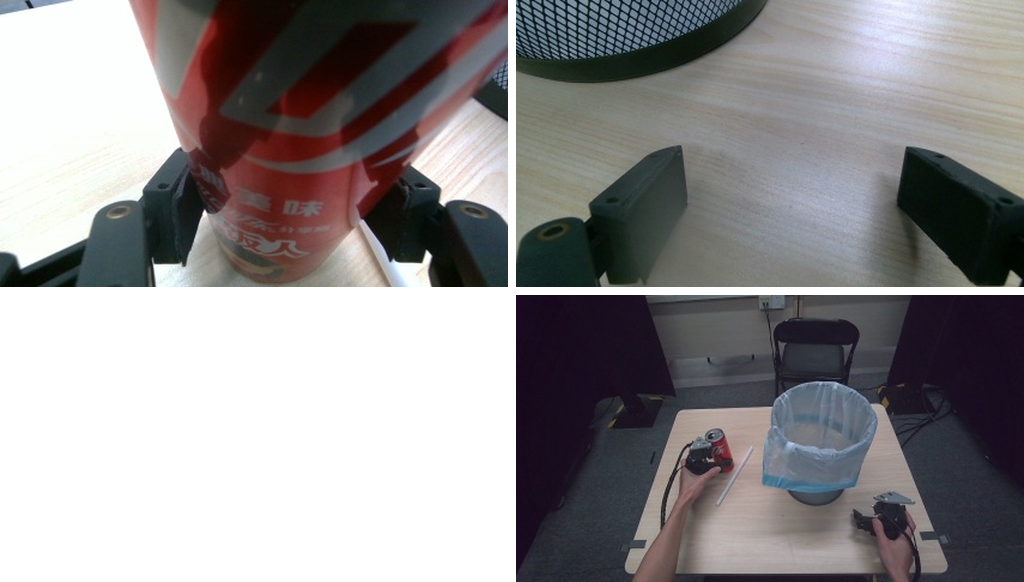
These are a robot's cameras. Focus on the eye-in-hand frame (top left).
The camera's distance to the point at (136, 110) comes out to 16.9 cm.
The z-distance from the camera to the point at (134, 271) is 4.7 cm.
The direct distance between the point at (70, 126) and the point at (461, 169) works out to 24.2 cm.
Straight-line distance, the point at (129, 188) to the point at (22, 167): 6.1 cm.
